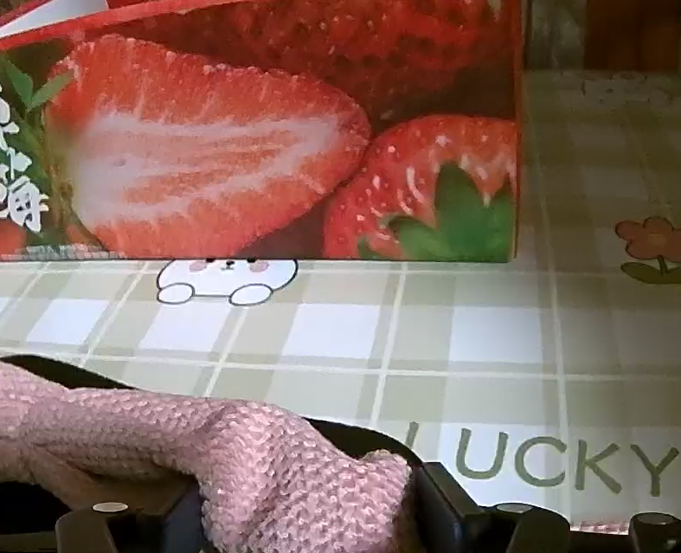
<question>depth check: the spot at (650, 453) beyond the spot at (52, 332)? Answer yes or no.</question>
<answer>No</answer>
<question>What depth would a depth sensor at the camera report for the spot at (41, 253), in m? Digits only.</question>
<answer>0.346</answer>
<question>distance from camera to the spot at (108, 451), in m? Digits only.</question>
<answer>0.139</answer>
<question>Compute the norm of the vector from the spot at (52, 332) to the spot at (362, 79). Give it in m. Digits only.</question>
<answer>0.190</answer>
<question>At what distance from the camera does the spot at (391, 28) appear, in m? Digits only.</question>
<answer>0.233</answer>
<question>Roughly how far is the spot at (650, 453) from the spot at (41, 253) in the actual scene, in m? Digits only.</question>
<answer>0.324</answer>
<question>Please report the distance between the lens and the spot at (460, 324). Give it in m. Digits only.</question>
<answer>0.262</answer>
